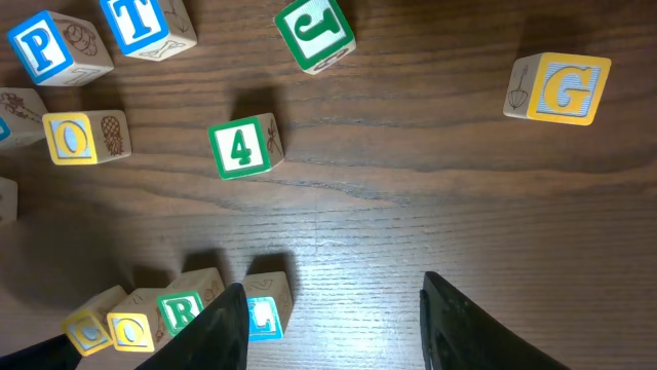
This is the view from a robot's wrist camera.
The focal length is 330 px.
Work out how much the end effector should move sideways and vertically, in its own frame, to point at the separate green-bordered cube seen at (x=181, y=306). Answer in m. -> 0.091 metres to the left, 0.086 metres down.
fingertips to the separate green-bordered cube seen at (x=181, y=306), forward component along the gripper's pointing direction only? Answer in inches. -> About 3.3 inches.
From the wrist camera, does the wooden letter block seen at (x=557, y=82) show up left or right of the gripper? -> Right.
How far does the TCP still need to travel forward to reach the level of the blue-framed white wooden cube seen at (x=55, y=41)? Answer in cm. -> About 11.8 centimetres.
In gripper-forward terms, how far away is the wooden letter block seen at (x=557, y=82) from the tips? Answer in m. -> About 0.085 metres.
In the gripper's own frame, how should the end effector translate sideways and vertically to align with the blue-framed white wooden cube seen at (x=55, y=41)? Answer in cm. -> 14.4 centimetres to the left, 6.7 centimetres up.
